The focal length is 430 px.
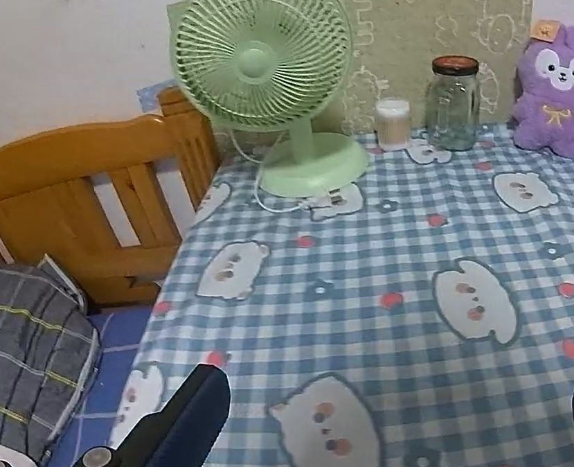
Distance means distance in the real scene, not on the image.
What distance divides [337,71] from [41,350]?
0.777m

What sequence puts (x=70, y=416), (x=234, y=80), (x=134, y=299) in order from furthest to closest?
(x=134, y=299), (x=70, y=416), (x=234, y=80)

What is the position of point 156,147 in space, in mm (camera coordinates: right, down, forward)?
(-245, -154, 744)

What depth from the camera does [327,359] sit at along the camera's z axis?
0.370m

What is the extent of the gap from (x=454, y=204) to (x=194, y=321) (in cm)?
34.6

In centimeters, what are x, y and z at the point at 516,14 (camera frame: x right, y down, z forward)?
(34.6, -36.3, 54.7)

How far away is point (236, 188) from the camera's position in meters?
0.649

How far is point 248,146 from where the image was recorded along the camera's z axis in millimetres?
761

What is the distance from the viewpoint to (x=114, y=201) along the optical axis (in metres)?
0.853

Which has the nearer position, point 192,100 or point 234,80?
point 234,80

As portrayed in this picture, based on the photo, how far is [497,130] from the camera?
0.650 m

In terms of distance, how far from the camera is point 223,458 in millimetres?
315

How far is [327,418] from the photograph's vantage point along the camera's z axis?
0.325 metres

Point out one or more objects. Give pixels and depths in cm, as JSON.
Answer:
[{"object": "jar", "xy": [453, 104], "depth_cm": 56.8}, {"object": "checked tablecloth", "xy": [395, 319], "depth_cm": 39.0}, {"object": "cotton-swab tub", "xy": [392, 122], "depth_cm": 62.2}, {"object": "purple plush", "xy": [557, 90], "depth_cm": 51.6}, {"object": "green fan", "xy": [266, 69], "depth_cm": 44.8}]

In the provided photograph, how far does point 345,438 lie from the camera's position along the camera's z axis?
30.6 cm

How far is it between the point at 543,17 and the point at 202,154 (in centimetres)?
62.8

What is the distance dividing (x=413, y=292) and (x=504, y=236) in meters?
0.140

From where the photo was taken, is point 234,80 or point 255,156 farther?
point 255,156
